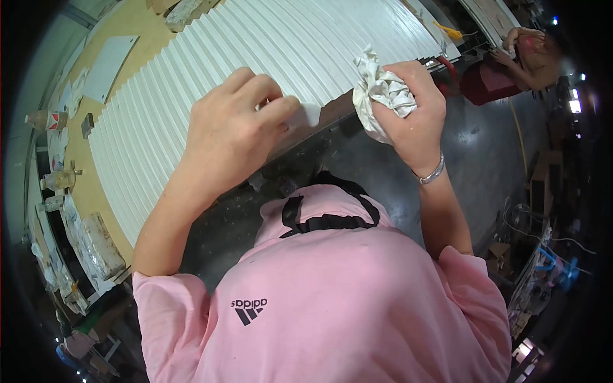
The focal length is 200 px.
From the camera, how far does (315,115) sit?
8.32 inches

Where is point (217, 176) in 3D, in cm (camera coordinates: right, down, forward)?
(-7.5, -0.8, 15.5)

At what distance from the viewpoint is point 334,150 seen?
1.35 metres

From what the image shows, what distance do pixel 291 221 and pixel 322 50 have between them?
0.919 feet

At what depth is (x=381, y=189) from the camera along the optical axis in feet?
4.63

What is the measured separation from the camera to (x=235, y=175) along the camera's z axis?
160 millimetres

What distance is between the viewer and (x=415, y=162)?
192mm

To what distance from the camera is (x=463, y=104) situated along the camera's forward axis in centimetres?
136.0

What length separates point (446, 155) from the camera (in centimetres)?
131.1

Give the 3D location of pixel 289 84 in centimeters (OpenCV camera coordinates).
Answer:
(-2.1, -13.7, 24.1)

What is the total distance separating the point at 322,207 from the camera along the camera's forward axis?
1.180 ft

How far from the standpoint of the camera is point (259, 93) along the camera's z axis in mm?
152

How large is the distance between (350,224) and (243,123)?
9.55 inches

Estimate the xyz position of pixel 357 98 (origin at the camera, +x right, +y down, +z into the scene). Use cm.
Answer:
(6.2, -10.4, 21.0)

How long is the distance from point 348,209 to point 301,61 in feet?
0.88
